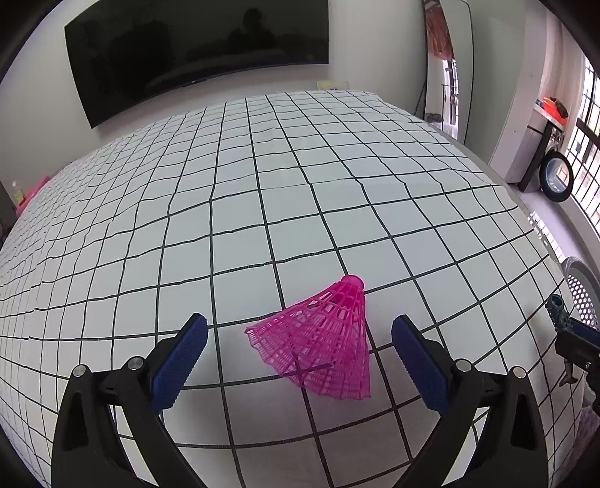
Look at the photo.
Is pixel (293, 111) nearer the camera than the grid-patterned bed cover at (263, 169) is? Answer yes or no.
no
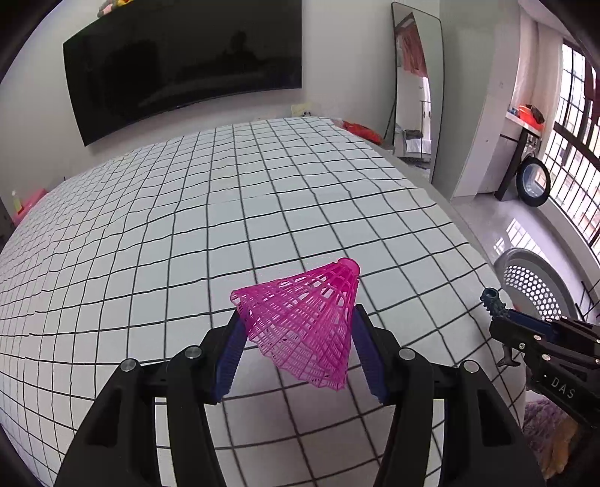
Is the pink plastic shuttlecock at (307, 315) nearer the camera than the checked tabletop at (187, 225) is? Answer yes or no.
yes
